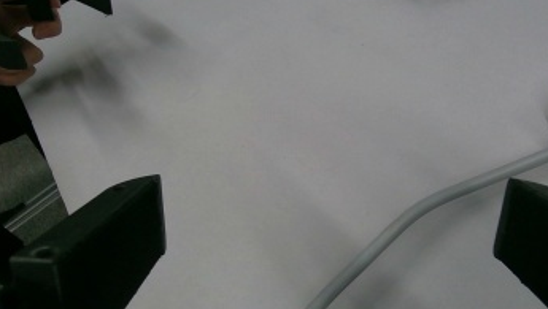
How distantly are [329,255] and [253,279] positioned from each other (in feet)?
0.15

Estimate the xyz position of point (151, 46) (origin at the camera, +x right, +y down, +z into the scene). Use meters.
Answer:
(-0.129, -0.115, 0.376)

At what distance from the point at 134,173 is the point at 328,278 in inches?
6.83

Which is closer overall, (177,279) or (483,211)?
(483,211)

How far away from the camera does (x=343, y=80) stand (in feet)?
0.86

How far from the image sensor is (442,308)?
0.16m

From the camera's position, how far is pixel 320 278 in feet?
0.61

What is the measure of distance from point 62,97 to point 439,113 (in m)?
0.36

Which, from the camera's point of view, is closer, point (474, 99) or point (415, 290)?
point (415, 290)

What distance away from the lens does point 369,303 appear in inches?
6.67

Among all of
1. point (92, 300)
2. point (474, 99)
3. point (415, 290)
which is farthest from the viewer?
point (474, 99)

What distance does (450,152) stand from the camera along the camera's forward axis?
7.87 inches

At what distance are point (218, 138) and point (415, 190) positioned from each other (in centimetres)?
14.8

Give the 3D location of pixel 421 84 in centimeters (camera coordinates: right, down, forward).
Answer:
(10.3, -4.9, 23.5)

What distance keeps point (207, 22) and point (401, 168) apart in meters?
0.26

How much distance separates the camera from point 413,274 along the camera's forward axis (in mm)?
170

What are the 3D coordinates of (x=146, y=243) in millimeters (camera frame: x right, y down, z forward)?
(-30, 21, 84)

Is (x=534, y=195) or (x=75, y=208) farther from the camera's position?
(x=75, y=208)

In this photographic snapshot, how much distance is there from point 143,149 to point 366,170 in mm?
180

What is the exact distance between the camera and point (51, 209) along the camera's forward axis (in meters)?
1.27

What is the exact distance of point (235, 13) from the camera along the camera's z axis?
1.184ft

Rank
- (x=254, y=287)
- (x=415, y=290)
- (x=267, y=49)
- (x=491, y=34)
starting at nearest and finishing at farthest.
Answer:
1. (x=415, y=290)
2. (x=254, y=287)
3. (x=491, y=34)
4. (x=267, y=49)

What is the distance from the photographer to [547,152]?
16.7 cm
